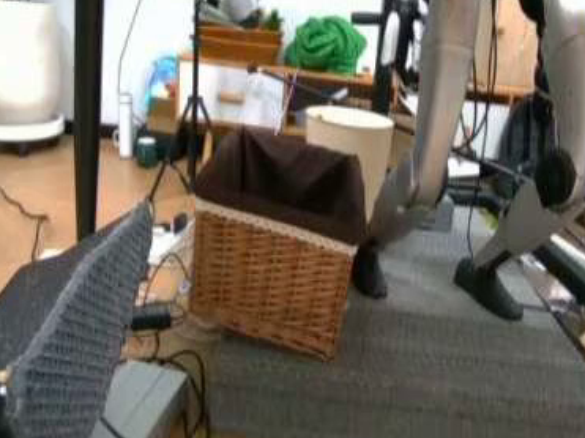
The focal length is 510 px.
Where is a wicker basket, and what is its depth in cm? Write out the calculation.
Location: (270, 281)
Edge pixels: (195, 259), (343, 302)
Apparent span = √((343 - 195)² + (302 - 259)²) = 154 px
True span ≈ 28.8 cm
Distance = focal length · true span / apparent span = 510 · 28.8 / 154 = 95.4 cm
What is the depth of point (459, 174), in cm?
235.4
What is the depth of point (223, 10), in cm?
227.8
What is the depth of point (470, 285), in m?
1.303
